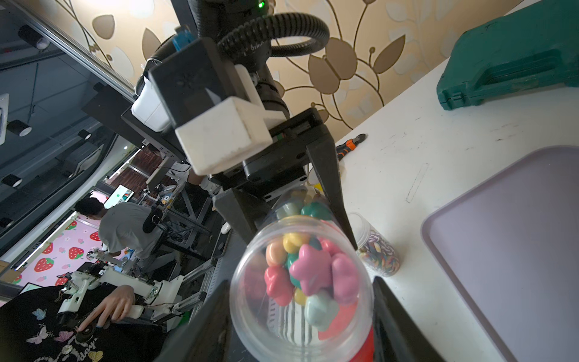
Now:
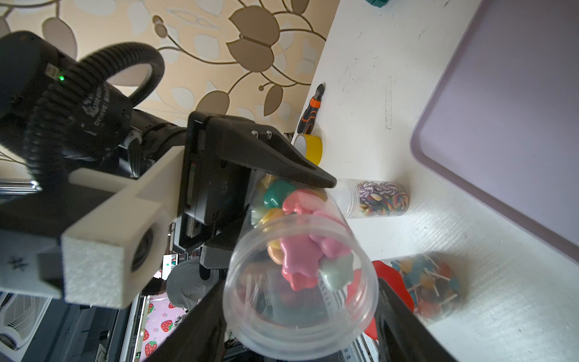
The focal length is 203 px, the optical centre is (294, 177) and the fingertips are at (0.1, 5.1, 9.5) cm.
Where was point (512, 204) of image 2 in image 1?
[490, 320]
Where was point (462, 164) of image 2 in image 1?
[459, 263]
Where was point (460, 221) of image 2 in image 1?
[437, 309]
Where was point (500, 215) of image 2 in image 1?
[476, 321]
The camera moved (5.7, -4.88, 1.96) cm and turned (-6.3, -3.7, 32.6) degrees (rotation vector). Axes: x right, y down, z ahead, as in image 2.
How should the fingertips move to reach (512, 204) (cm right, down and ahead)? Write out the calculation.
Match in image 1: (490, 320)
Lens distortion: small, but non-square pixels can throw off triangulation
Estimated depth: about 20.9 cm
Right of the camera = (x - centre x) * depth / focal length = (512 - 294) * 20.9 / 203 = 22.4 cm
Down from the camera = (y - centre y) * depth / focal length = (204 - 177) * 20.9 / 203 = 2.8 cm
Offset = (right, down, depth) - fingertips = (22.4, 2.8, 20.9) - (0.1, 5.1, 9.5) = (22.3, -2.3, 11.4) cm
Between the fingers? no
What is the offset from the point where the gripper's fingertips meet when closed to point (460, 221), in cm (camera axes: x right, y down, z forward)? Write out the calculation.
Match in image 1: (437, 309)
Lens distortion: small, but non-square pixels can throw off triangulation
Estimated depth: about 25.1 cm
Right of the camera: about 20.6 cm
Down from the camera: about 5.2 cm
Offset = (right, down, depth) - fingertips = (20.6, 5.2, 25.1) - (0.1, 5.1, 9.5) = (20.5, 0.1, 15.6) cm
Between the fingers? no
